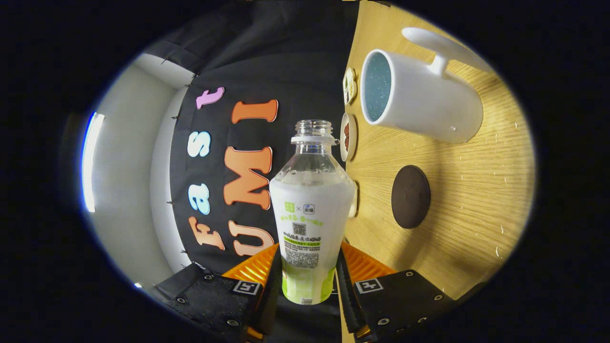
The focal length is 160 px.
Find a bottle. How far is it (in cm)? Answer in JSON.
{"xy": [312, 187], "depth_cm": 8.6}
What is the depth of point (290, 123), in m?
0.758
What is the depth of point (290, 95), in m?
0.762
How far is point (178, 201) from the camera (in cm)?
90.7
